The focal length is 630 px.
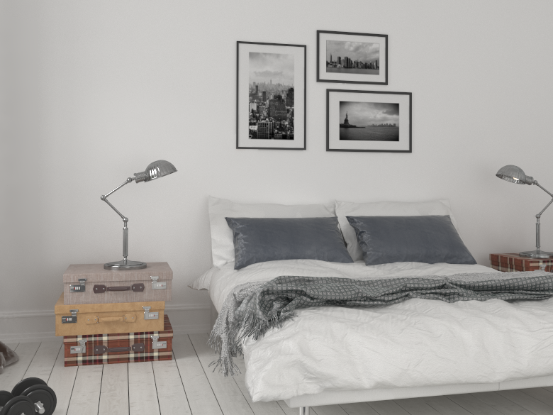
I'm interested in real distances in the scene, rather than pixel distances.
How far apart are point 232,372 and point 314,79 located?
8.19 feet

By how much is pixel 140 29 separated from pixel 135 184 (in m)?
1.13

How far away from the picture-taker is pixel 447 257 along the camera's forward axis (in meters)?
4.40

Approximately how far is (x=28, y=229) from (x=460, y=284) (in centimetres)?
293

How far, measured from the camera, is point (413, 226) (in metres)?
4.47

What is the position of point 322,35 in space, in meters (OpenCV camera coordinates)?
(0.36, -1.34, 4.84)

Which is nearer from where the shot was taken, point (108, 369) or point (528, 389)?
point (528, 389)

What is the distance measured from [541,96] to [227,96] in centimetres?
271

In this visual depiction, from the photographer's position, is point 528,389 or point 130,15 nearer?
point 528,389

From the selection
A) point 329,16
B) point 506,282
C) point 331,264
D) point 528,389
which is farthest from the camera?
point 329,16

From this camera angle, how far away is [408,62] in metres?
5.03

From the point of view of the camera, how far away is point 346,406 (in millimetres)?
3119

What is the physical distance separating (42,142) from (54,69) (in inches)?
20.5

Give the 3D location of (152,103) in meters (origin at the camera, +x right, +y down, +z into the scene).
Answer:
(-0.90, -0.76, 4.56)

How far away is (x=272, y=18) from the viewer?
15.6ft

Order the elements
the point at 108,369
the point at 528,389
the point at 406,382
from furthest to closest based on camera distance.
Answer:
the point at 108,369, the point at 528,389, the point at 406,382

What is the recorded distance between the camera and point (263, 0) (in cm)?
473

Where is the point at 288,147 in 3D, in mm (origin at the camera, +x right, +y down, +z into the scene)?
(95, -463, 4809)

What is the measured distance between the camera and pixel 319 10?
484cm

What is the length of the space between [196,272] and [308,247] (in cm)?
98

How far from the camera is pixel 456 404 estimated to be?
10.3ft

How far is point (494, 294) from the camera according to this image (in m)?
3.18
